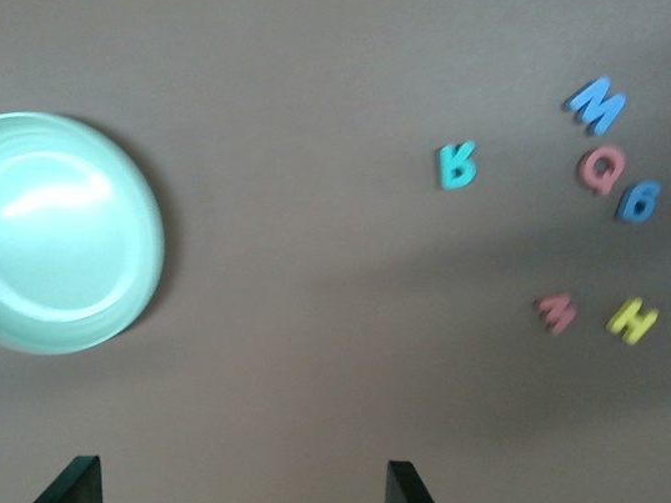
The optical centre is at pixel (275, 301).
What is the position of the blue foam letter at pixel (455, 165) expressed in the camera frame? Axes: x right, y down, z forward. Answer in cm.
(14.9, -11.3, 39.9)
